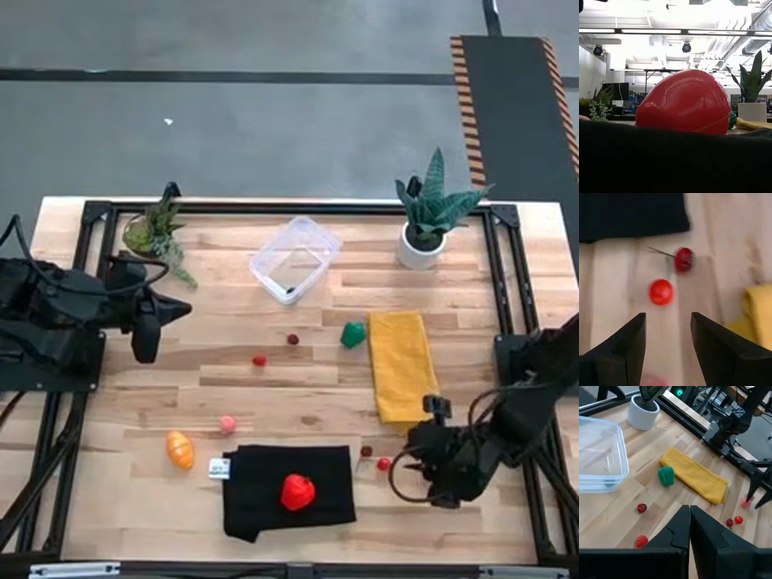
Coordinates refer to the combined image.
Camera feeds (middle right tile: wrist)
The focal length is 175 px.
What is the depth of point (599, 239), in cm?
18.3
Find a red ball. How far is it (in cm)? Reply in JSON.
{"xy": [661, 292], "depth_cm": 16.3}
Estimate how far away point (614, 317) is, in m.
0.176
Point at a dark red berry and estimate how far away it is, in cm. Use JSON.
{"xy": [683, 258], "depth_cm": 16.6}
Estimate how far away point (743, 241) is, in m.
0.184
